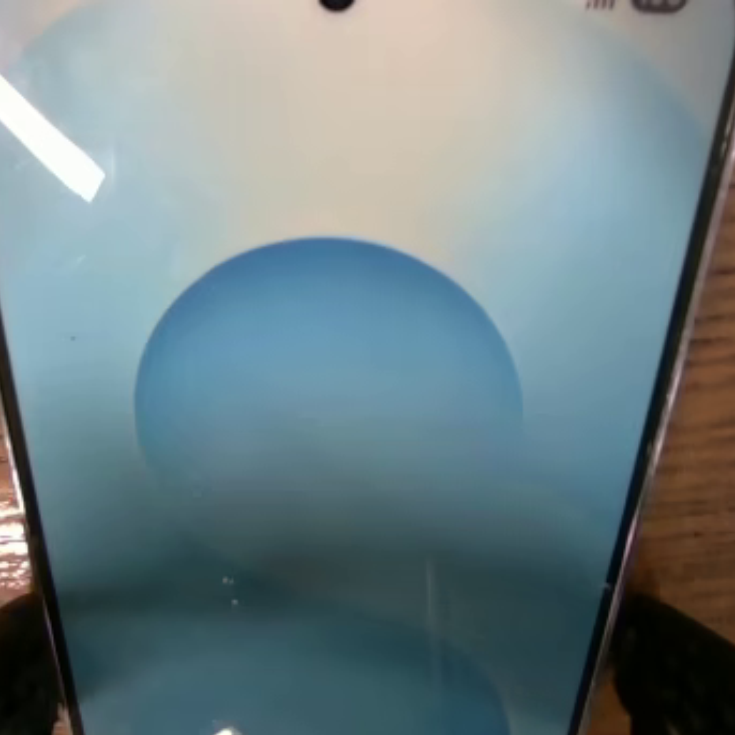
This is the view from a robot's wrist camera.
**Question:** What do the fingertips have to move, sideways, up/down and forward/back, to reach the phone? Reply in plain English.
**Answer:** 0.0 centimetres to the left, 5.7 centimetres up and 0.0 centimetres back in the gripper frame.

